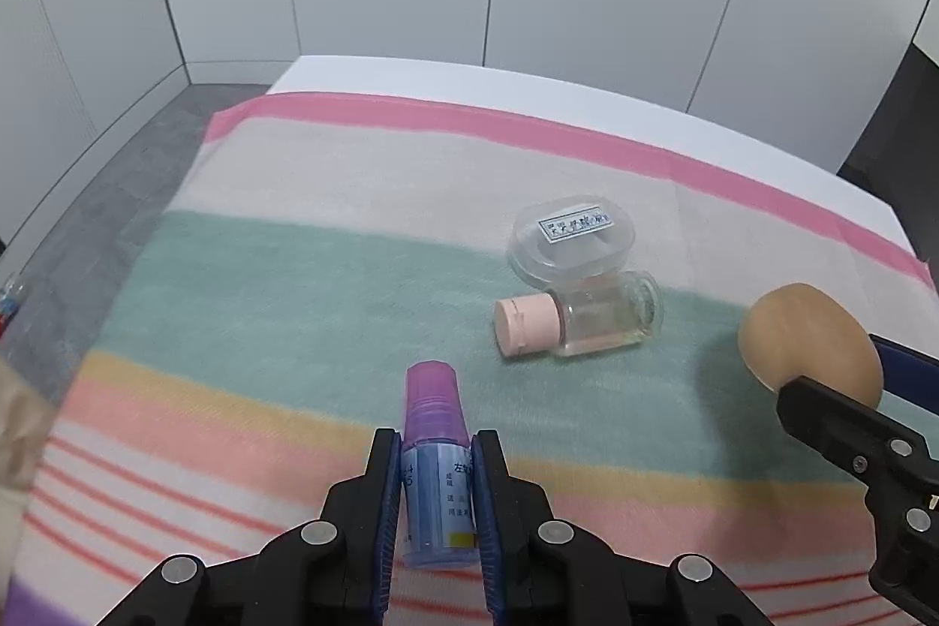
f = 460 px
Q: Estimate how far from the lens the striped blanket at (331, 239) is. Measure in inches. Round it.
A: It's roughly 8 in from the lens.
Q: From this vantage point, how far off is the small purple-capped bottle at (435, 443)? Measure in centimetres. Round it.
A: 11 cm from the camera.
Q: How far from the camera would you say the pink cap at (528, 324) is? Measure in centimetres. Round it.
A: It's about 15 cm away.
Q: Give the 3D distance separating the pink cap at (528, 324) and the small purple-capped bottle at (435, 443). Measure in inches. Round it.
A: The distance is about 2 in.
